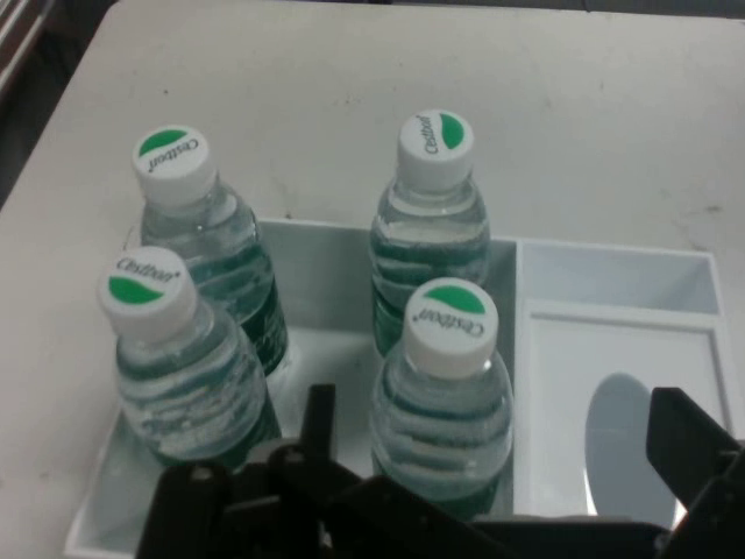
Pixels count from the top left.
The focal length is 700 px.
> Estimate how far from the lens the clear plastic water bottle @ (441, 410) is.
10.2 inches
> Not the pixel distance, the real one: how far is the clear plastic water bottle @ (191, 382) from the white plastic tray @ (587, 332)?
8.0 inches
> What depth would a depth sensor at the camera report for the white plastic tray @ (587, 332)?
14.3 inches
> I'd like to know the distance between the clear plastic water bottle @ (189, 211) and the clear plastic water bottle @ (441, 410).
5.3 inches
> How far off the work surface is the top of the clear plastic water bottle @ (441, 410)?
7.4 inches
